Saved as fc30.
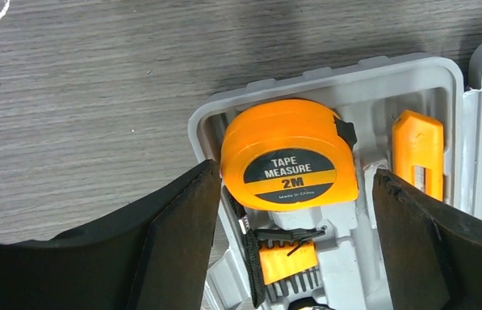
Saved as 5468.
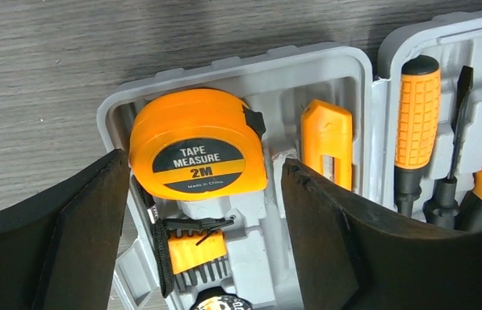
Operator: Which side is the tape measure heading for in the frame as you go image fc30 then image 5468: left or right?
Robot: Left.
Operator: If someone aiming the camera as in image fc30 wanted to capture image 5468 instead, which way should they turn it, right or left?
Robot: Right.
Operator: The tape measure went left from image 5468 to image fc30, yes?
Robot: No.
